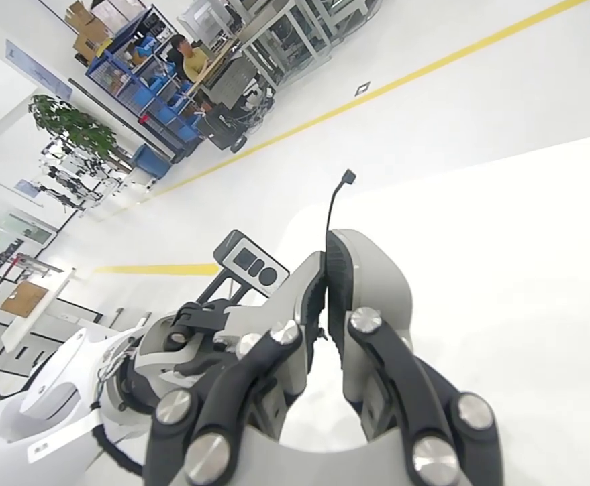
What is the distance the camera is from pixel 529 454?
20.1 cm

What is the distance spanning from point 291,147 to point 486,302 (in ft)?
8.334

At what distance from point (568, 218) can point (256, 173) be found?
2713 millimetres

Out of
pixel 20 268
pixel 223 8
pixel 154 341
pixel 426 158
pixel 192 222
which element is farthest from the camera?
pixel 20 268

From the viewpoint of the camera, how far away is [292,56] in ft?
12.918

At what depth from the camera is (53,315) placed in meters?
2.577

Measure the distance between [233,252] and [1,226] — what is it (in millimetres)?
7010

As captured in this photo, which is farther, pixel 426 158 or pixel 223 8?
pixel 223 8

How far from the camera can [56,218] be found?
231.29 inches

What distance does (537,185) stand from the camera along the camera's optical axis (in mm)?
312

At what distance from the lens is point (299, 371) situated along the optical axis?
8.7 centimetres

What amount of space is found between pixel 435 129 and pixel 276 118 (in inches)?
87.18

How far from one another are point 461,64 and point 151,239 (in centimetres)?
350.8

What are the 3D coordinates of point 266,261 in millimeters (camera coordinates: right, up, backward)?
(-25, -18, -286)

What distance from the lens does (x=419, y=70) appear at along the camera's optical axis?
197.8cm

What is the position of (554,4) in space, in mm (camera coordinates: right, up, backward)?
(1354, 1243, -1448)

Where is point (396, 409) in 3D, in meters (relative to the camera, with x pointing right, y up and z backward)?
(0.024, -0.040, -0.068)

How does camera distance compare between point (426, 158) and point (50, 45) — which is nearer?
point (426, 158)

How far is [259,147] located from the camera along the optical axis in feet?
10.514

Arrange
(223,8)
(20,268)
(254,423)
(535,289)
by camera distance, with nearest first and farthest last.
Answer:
1. (254,423)
2. (535,289)
3. (223,8)
4. (20,268)

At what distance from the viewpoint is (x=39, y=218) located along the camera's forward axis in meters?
5.749

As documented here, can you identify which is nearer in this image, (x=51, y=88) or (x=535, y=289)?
(x=535, y=289)

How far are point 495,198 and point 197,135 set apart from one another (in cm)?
511.1
